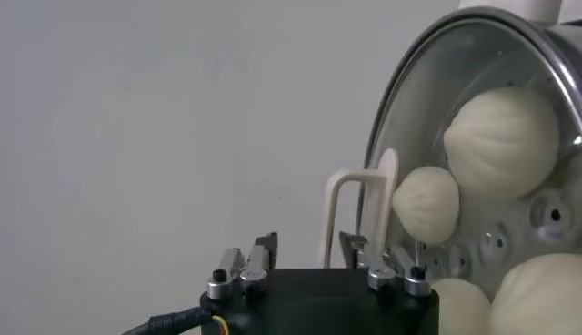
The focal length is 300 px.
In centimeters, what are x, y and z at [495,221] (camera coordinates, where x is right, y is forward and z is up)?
(16.5, 24.0, -4.0)

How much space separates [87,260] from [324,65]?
59.3 cm

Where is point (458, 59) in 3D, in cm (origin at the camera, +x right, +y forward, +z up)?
(13.2, 23.4, 8.9)

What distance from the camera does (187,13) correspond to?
0.510 meters

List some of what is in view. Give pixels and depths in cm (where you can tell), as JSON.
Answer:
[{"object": "white handle", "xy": [331, 204]}, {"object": "steamer", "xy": [393, 116], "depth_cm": 30.7}, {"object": "largest", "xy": [505, 141], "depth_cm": 19.2}]

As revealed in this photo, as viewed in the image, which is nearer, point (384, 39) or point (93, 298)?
point (384, 39)

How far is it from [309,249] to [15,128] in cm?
58.7

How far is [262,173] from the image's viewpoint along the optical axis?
0.561 metres

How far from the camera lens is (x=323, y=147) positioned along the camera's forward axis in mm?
552

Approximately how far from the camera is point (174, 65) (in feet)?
1.724

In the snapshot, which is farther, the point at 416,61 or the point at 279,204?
the point at 279,204

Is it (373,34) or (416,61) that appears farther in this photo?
(373,34)

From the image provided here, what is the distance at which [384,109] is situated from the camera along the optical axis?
0.310 metres

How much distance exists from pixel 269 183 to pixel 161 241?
0.244 meters

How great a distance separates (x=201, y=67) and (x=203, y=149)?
0.474 feet

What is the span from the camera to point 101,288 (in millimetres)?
605

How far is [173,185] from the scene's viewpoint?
0.566 meters

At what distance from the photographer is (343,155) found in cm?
55.4
